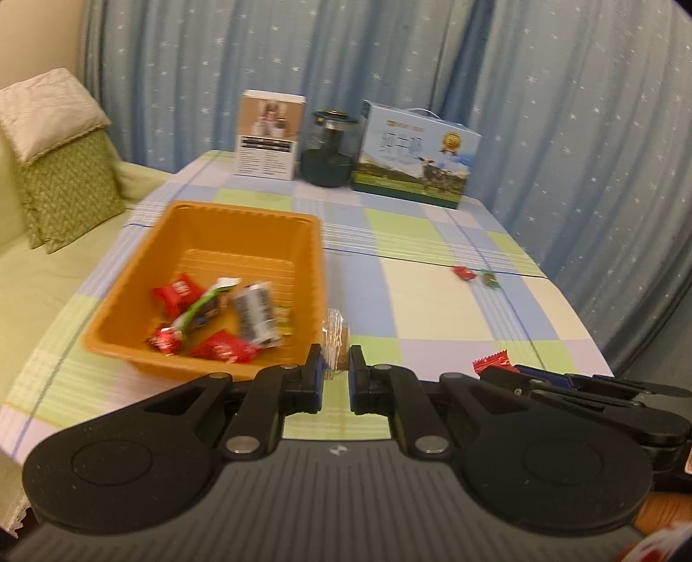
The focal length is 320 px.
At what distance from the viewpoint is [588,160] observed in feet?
2.456

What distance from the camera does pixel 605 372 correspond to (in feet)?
1.228

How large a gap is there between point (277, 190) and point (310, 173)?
0.094 meters

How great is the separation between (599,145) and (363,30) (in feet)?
2.700

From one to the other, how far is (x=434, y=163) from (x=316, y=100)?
1.473ft

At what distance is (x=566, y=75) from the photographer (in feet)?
2.077

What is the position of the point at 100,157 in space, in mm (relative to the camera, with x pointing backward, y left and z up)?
(-924, 899, 441)

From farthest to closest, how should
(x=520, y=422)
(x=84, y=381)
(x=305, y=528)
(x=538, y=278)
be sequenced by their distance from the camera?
(x=538, y=278)
(x=84, y=381)
(x=520, y=422)
(x=305, y=528)

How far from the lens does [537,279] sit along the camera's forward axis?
1.861 ft

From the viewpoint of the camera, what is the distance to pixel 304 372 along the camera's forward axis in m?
0.104

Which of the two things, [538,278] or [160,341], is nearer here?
[160,341]

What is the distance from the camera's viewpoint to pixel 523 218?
92.8cm

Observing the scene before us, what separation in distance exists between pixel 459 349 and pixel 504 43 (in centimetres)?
84.1

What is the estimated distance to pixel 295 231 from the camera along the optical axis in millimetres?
442

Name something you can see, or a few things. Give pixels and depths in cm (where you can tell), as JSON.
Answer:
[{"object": "dark jar", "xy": [329, 156], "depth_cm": 69.0}, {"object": "orange basket", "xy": [303, 242]}, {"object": "clear-wrapped brown snack", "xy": [335, 340]}, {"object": "white-brown box", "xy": [269, 134], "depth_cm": 63.9}, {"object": "blue milk carton box", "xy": [415, 160], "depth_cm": 69.4}]

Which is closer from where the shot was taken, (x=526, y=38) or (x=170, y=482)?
(x=170, y=482)

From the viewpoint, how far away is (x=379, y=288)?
0.453m

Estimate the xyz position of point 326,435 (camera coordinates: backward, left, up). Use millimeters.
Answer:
(-262, 10, -145)
